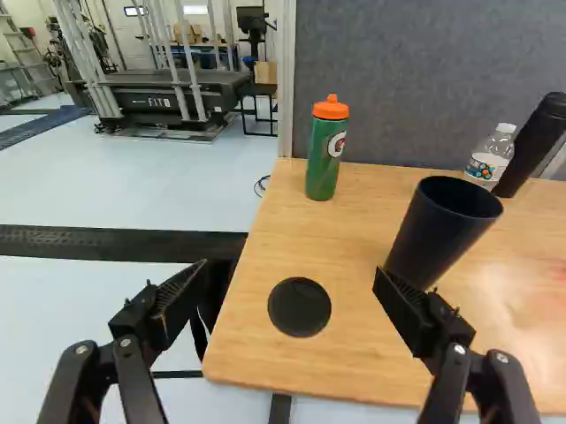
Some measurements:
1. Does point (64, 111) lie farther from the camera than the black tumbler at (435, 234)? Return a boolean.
True
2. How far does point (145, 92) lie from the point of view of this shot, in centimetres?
Around 240.2 cm
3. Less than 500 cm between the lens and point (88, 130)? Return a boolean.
True
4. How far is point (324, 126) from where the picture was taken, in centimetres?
Around 40.2 cm
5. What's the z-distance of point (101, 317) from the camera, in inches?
Around 38.4 in
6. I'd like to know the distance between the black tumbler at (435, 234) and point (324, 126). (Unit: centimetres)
Around 27.3 cm
